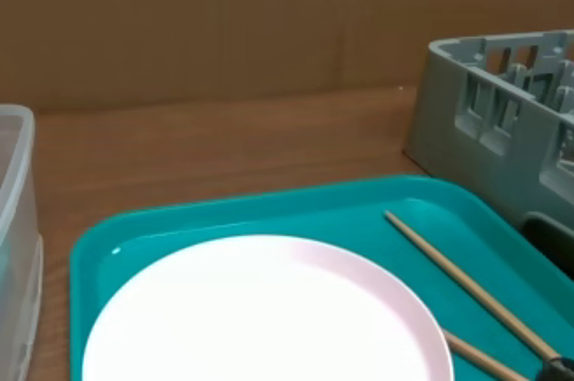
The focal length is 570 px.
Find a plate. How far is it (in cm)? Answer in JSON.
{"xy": [268, 364], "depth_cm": 30.5}
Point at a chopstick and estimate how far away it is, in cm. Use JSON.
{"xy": [485, 299], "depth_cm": 35.5}
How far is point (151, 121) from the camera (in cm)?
58.1
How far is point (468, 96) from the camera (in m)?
0.46
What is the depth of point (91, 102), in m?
0.60
